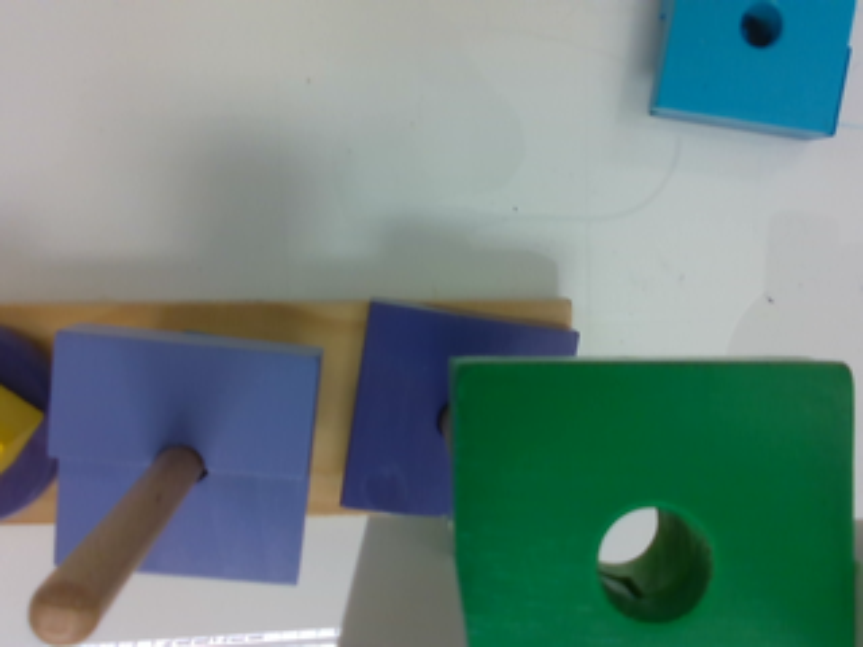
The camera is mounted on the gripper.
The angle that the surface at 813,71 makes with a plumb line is 87°.
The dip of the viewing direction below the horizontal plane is 84°.
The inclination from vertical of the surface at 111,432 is 88°.
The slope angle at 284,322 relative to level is 10°.
